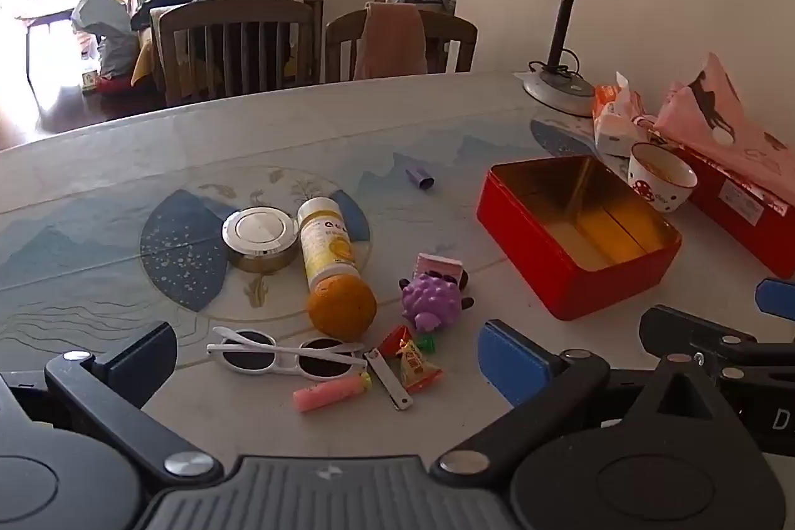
Query: From the viewpoint of someone looking out from the camera, is the round silver tin at pixel (261, 239) on their right or left?
Result: Left
Query: Would nudging the camera rightward bring the open red tin at pixel (581, 227) closer to the middle of the view?
Result: Yes
Query: Someone says the small purple cap at pixel (421, 178) is farther from the camera than the orange cap at pixel (342, 307). Are they right?
Result: Yes
